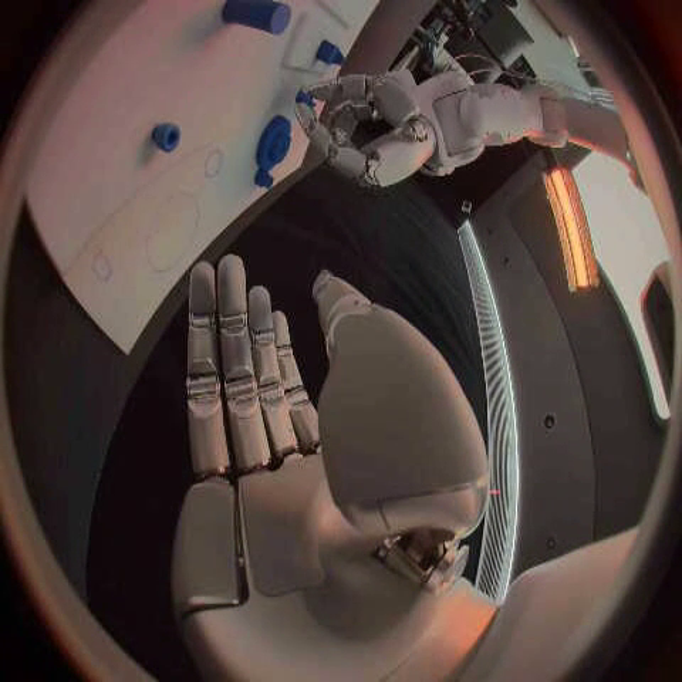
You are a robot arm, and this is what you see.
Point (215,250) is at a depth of 0.241 metres.
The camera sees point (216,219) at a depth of 0.183 metres.
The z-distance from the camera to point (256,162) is 0.185 metres.
